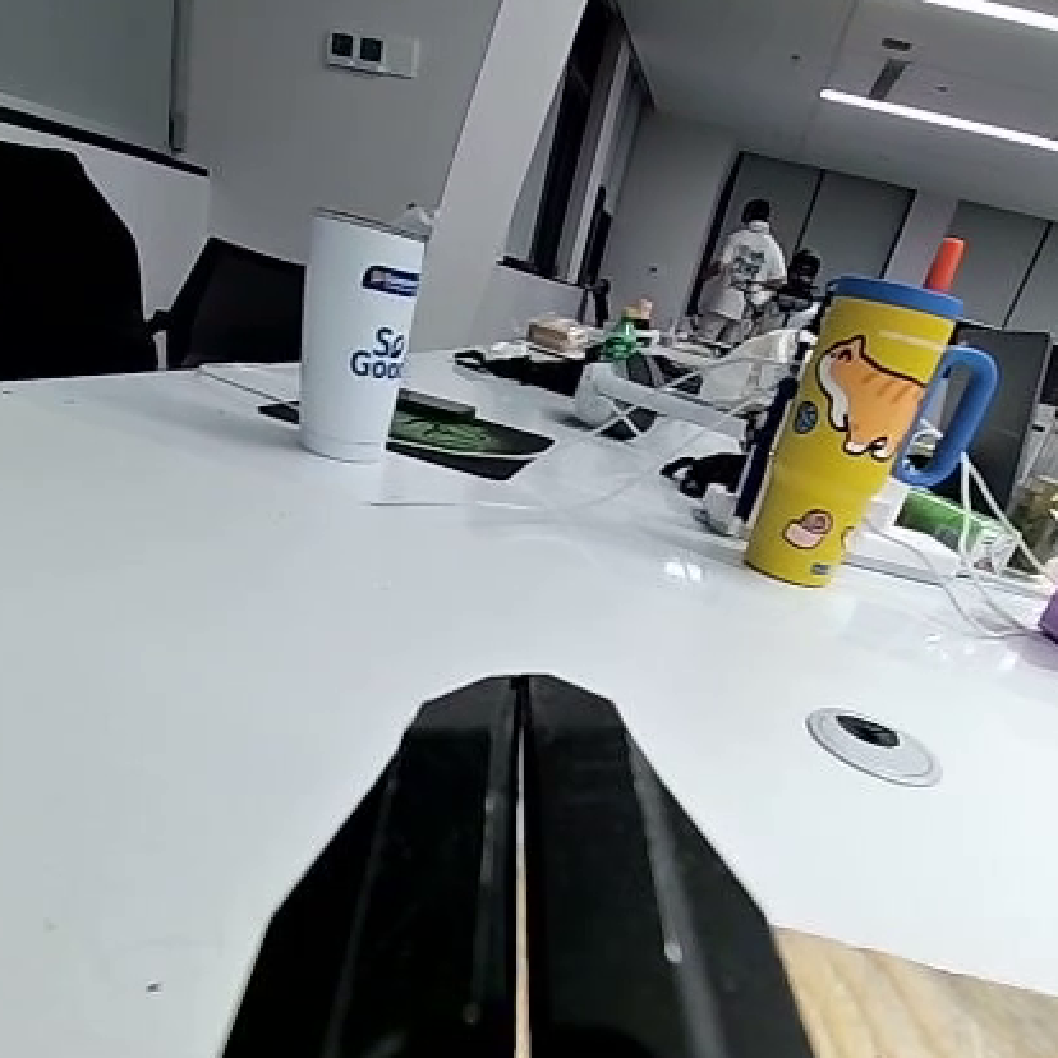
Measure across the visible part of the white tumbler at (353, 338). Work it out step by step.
Physical size ≈ 7.7 cm
Opposite edges: (303, 330), (407, 348)
Apparent size = sqrt((407 - 303)^2 + (348 - 330)^2) = 106 px
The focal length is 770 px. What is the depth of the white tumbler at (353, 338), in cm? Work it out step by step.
Depth = focal length * physical size / apparent size = 770 * 7.7 / 106 = 55.9 cm
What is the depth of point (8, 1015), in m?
0.153
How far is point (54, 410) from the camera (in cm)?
54.7
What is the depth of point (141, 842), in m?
0.203
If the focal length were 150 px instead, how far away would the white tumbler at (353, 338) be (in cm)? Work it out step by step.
Depth = focal length * physical size / apparent size = 150 * 7.7 / 106 = 10.9 cm
